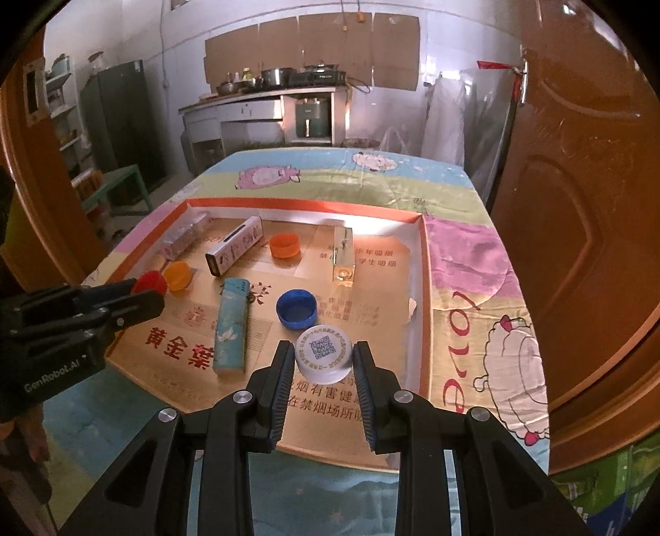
Which is more close to camera, the white cap at (324, 357) or the surface at (378, 204)? -> the white cap at (324, 357)
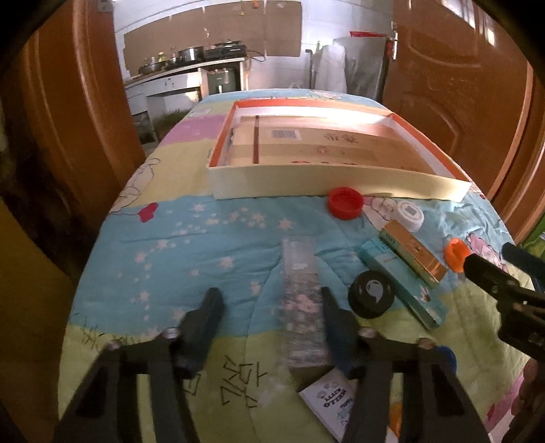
Which is more close to camera, the surface at (432, 321) or the shallow tray at (307, 181)? -> the surface at (432, 321)
